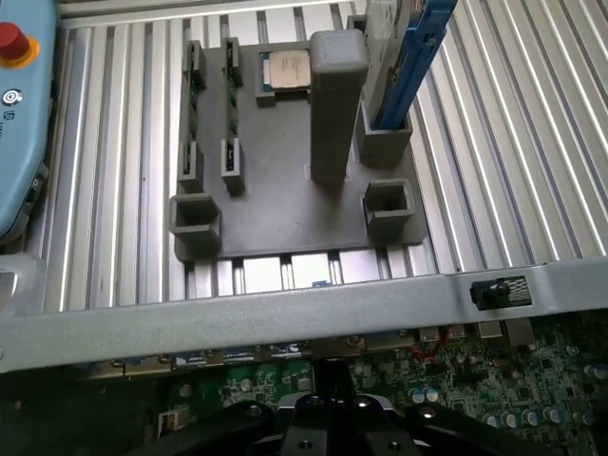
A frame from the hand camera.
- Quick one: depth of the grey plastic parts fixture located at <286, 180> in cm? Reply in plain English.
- Looks like 32.5 cm.
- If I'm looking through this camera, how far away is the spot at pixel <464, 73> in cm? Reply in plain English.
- It's roughly 37.1 cm from the lens.
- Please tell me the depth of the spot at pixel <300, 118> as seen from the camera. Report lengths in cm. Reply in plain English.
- The camera is 34.6 cm from the spot at pixel <300, 118>.
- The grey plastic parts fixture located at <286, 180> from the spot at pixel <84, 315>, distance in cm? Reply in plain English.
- 22.2 cm or so.
